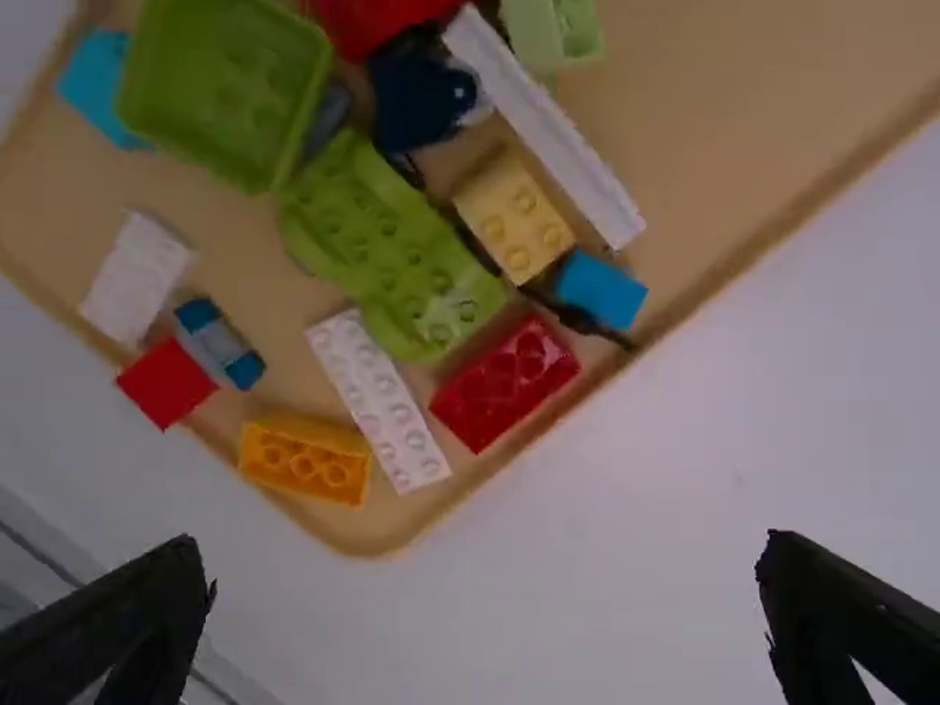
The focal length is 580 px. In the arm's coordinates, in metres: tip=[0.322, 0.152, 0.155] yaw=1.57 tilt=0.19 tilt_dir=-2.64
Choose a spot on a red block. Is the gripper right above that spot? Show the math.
Red block: at (517, 375)
Where the gripper would land: (518, 331)
Error right in the picture ≈ 0.000 m
Error up in the picture ≈ -0.020 m
Picture right, in the arm's axes = (cos(yaw), sin(yaw)) = (cos(1.57), sin(1.57)) = (0.001, 1.000)
Picture up, in the arm's axes = (-sin(yaw), cos(yaw)) = (-1.000, 0.001)
Move = error right * picture right + error up * picture up = 0.000 * (0.001, 1.000) + (-0.020) * (-1.000, 0.001) = (0.020, 0.000) m
Target = tip + move = (0.322, 0.152) + (0.020, 0.000) = (0.342, 0.152) m
Distance to move = sqrt(0.020^2 + 0.000^2) = 0.02000 m
Lined up (within 0.02 m)? 0.02000 >= 0.02, so no
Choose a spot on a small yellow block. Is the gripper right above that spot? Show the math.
Small yellow block: at (504, 204)
Where the gripper would land: (518, 331)
Error right in the picture ≈ -0.006 m
Error up in the picture ≈ 0.053 m
Picture right, in the arm's axes = (cos(yaw), sin(yaw)) = (cos(1.57), sin(1.57)) = (0.001, 1.000)
Picture up, in the arm's axes = (-sin(yaw), cos(yaw)) = (-1.000, 0.001)
Move = error right * picture right + error up * picture up = -0.006 * (0.001, 1.000) + 0.053 * (-1.000, 0.001) = (-0.053, -0.006) m
Target = tip + move = (0.322, 0.152) + (-0.053, -0.006) = (0.269, 0.146) m
Distance to move = sqrt((-0.053)^2 + (-0.006)^2) = 0.053 m
Lined up (within 0.02 m)? 0.053 >= 0.02, so no
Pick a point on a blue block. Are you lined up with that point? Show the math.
Blue block: at (592, 285)
Where the gripper would land: (518, 331)
Error right in the picture ≈ 0.029 m
Error up in the picture ≈ 0.022 m
Picture right, in the arm's axes = (cos(yaw), sin(yaw)) = (cos(1.57), sin(1.57)) = (0.001, 1.000)
Picture up, in the arm's axes = (-sin(yaw), cos(yaw)) = (-1.000, 0.001)
Move = error right * picture right + error up * picture up = 0.029 * (0.001, 1.000) + 0.022 * (-1.000, 0.001) = (-0.022, 0.029) m
Target = tip + move = (0.322, 0.152) + (-0.022, 0.029) = (0.300, 0.181) m
Distance to move = sqrt((-0.022)^2 + 0.029^2) = 0.036 m
Lined up (within 0.02 m)? 0.036 >= 0.02, so no
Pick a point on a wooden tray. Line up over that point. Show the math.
Wooden tray: at (736, 110)
Where the gripper would land: (518, 331)
Error right in the picture ≈ 0.086 m
Error up in the picture ≈ 0.088 m
Picture right, in the arm's axes = (cos(yaw), sin(yaw)) = (cos(1.57), sin(1.57)) = (0.001, 1.000)
Picture up, in the arm's axes = (-sin(yaw), cos(yaw)) = (-1.000, 0.001)
Move = error right * picture right + error up * picture up = 0.086 * (0.001, 1.000) + 0.088 * (-1.000, 0.001) = (-0.088, 0.086) m
Target = tip + move = (0.322, 0.152) + (-0.088, 0.086) = (0.234, 0.238) m
Distance to move = sqrt((-0.088)^2 + 0.086^2) = 0.123 m
Lined up before the move (within 0.02 m)? 0.123 >= 0.02, so no
